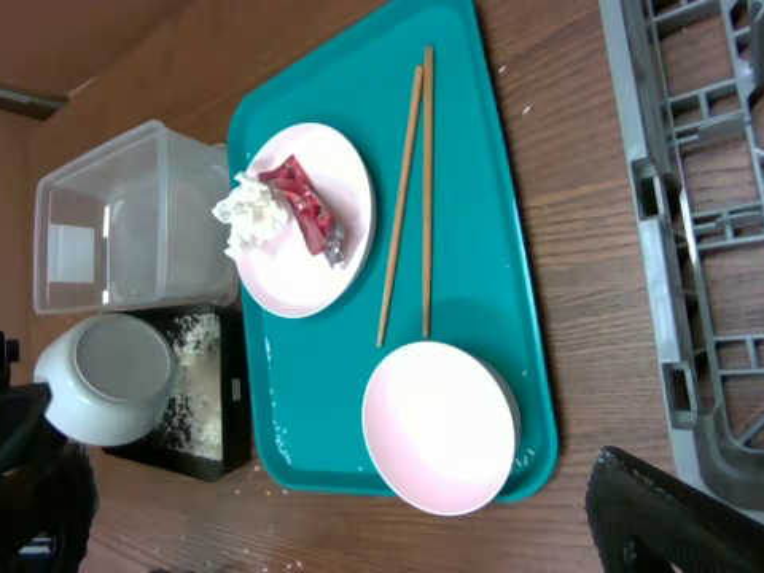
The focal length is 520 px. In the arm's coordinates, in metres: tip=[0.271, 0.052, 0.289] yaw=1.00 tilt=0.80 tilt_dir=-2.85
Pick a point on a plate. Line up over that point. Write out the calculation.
Plate: pixel (292, 284)
Going straight down, the gripper lands at: (629, 361)
Error right in the picture ~ -0.297 m
Error up in the picture ~ 0.060 m
Picture right, in the arm's axes = (cos(yaw), sin(yaw)) = (cos(1.00), sin(1.00)) = (0.540, 0.841)
Picture up, in the arm's axes = (-sin(yaw), cos(yaw)) = (-0.841, 0.540)
Move = error right * picture right + error up * picture up = -0.297 * (0.540, 0.841) + 0.060 * (-0.841, 0.540) = (-0.211, -0.217) m
New position = tip + move = (0.271, 0.052) + (-0.211, -0.217) = (0.060, -0.165) m
Distance to move = sqrt((-0.211)**2 + (-0.217)**2) = 0.303 m
Already lined up (within 0.02 m)? 0.303 >= 0.02, so no
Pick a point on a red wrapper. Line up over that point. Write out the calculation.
Red wrapper: pixel (288, 180)
Going straight down, the gripper lands at: (629, 361)
Error right in the picture ~ -0.288 m
Error up in the picture ~ 0.160 m
Picture right, in the arm's axes = (cos(yaw), sin(yaw)) = (cos(1.00), sin(1.00)) = (0.540, 0.841)
Picture up, in the arm's axes = (-sin(yaw), cos(yaw)) = (-0.841, 0.540)
Move = error right * picture right + error up * picture up = -0.288 * (0.540, 0.841) + 0.160 * (-0.841, 0.540) = (-0.290, -0.156) m
New position = tip + move = (0.271, 0.052) + (-0.290, -0.156) = (-0.019, -0.104) m
Distance to move = sqrt((-0.290)**2 + (-0.156)**2) = 0.329 m
Already lined up (within 0.02 m)? 0.329 >= 0.02, so no
